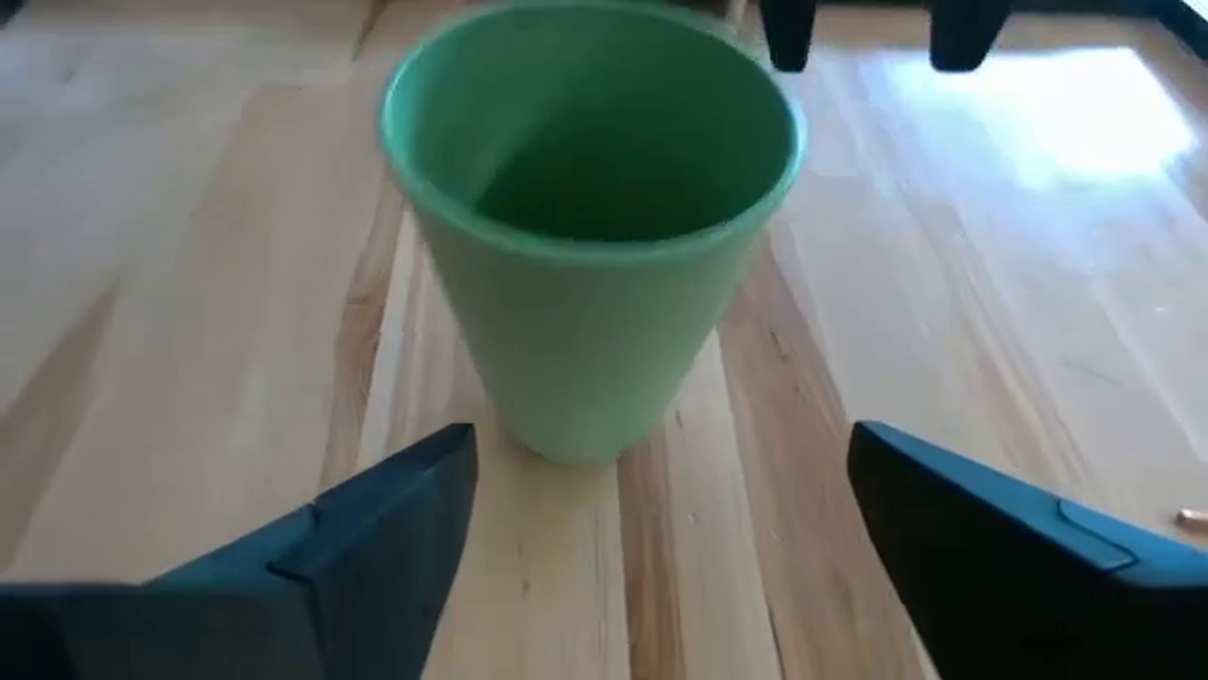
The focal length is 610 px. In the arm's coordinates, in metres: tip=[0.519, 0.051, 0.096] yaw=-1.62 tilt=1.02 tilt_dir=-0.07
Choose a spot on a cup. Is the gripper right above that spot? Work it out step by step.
Cup: at (589, 265)
Where the gripper would land: (640, 601)
Error right in the image ≈ -0.016 m
Error up in the image ≈ 0.023 m
Image right, in the arm's axes = (cos(yaw), sin(yaw)) = (cos(-1.62), sin(-1.62)) = (-0.049, -0.999)
Image up, in the arm's axes = (-sin(yaw), cos(yaw)) = (0.999, -0.049)
Move = error right × image right + error up × image up = -0.016 × (-0.049, -0.999) + 0.023 × (0.999, -0.049) = (0.024, 0.015) m
New position = tip + move = (0.519, 0.051) + (0.024, 0.015) = (0.543, 0.066) m
Distance to move = √(0.024² + 0.015²) = 0.028 m
Lined up (within 0.02 m)? 0.028 ≥ 0.02, so no
